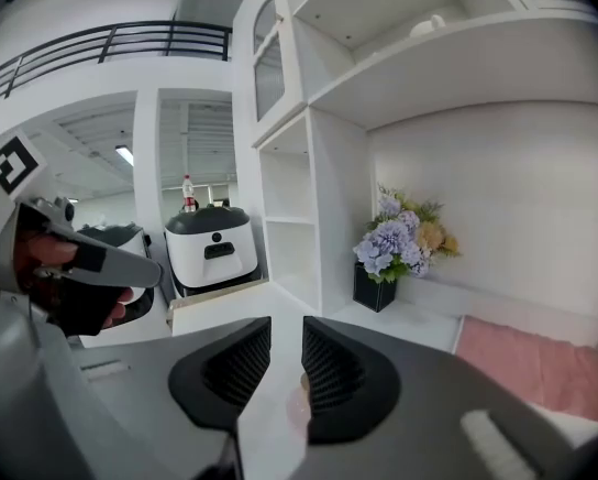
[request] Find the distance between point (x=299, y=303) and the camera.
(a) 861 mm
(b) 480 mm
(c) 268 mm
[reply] (b)
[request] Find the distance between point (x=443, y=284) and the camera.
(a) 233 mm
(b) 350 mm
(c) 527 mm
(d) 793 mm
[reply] (b)
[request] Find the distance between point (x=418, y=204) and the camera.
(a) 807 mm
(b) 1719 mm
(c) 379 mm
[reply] (c)
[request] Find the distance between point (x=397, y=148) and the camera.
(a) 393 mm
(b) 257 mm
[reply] (a)
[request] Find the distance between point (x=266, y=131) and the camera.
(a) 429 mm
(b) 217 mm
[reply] (a)
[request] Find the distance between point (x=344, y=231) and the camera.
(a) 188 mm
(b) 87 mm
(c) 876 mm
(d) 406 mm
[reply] (d)
